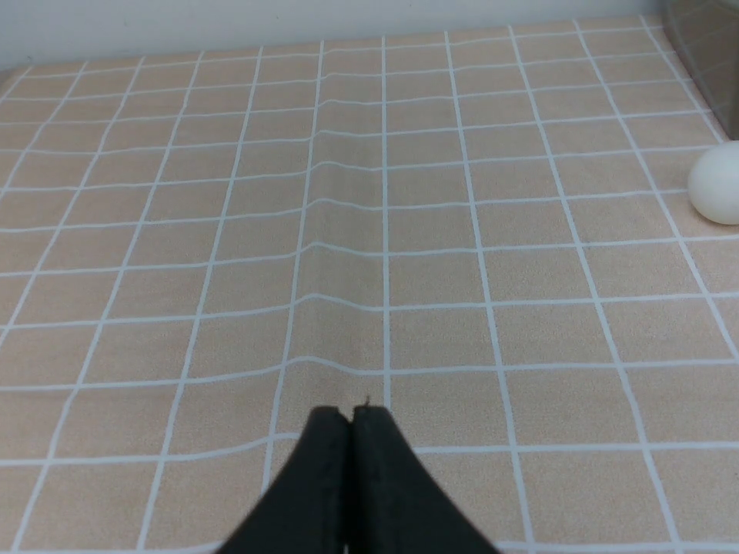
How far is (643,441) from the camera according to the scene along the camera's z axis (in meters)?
0.260

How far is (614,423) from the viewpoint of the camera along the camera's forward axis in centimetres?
26.6

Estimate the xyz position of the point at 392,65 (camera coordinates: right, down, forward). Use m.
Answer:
(0.016, -0.148, 0.491)

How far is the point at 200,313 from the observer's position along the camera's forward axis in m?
0.315

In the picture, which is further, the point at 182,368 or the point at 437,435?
the point at 182,368

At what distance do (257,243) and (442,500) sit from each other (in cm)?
27.6

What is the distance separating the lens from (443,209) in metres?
0.368

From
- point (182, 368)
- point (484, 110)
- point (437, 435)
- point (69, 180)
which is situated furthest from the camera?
point (484, 110)

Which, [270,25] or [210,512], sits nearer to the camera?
[210,512]

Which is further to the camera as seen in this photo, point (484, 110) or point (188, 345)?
point (484, 110)

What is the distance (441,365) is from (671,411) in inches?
3.46

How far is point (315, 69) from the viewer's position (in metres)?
0.491

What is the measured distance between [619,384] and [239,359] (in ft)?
0.508

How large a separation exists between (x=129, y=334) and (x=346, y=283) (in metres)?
0.101

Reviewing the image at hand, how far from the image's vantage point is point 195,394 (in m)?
0.280

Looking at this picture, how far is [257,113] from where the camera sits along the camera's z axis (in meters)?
0.448

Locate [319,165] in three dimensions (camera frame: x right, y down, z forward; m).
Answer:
(-0.029, -0.065, 0.402)

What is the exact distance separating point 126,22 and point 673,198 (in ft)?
1.332

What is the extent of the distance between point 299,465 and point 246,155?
338mm

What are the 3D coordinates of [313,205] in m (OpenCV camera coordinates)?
(-0.030, -0.038, 0.373)

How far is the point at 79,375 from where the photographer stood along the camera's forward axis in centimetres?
28.9

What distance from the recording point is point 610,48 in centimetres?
49.7

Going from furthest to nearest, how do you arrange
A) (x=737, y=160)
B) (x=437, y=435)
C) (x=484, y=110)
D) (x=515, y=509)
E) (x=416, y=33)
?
1. (x=416, y=33)
2. (x=484, y=110)
3. (x=737, y=160)
4. (x=437, y=435)
5. (x=515, y=509)
